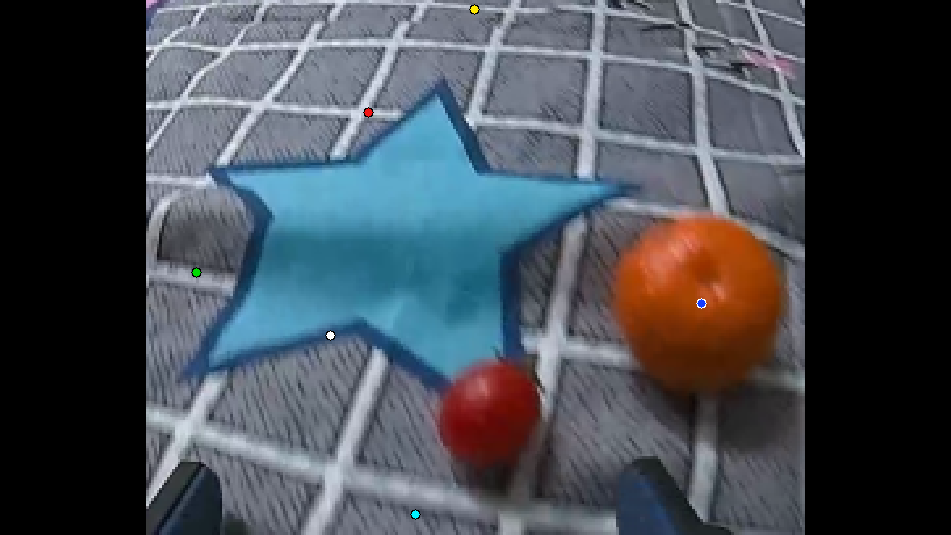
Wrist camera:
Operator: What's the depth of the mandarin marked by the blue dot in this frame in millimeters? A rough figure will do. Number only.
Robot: 118
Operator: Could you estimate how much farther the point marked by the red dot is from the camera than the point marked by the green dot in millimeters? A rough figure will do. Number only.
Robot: 46
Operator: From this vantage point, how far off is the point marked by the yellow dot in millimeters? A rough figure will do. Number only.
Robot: 252
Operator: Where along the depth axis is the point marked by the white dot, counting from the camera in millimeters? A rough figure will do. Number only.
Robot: 147
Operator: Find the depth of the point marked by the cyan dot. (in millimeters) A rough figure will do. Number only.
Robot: 118
